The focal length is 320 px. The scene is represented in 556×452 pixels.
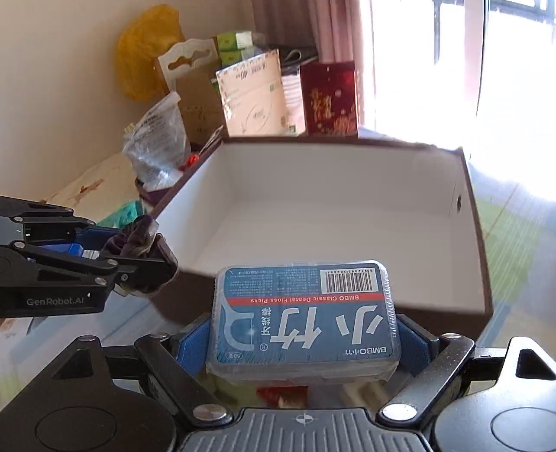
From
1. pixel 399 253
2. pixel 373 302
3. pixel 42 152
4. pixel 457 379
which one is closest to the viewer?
pixel 457 379

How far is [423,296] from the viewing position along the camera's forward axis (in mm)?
321

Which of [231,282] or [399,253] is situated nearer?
[231,282]

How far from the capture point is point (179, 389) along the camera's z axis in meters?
0.064

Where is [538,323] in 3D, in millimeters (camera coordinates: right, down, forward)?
(290, 108, 256)

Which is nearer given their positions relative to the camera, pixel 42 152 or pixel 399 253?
pixel 399 253

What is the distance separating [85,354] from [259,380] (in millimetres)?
58

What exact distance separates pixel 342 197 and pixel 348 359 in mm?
374

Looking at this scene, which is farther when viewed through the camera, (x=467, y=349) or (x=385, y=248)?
(x=385, y=248)

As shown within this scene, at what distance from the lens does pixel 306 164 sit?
1.456ft

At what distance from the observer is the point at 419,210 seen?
0.420 metres

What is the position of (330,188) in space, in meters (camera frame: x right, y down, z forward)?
(0.076, -0.054, 0.455)

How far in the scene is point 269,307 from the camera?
0.113 m

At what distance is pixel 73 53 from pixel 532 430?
161.4cm

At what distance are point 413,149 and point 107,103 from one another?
1410 mm

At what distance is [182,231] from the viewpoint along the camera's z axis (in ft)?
1.286

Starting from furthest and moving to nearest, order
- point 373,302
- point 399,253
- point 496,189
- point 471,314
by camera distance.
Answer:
1. point 496,189
2. point 399,253
3. point 471,314
4. point 373,302

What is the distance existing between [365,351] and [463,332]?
157 millimetres

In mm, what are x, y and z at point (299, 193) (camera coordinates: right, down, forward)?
(33, -50, 482)

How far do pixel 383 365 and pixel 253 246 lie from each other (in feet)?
1.122

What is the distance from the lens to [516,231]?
1.185 ft

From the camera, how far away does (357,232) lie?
417 mm

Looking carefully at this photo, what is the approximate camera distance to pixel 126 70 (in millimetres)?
1193
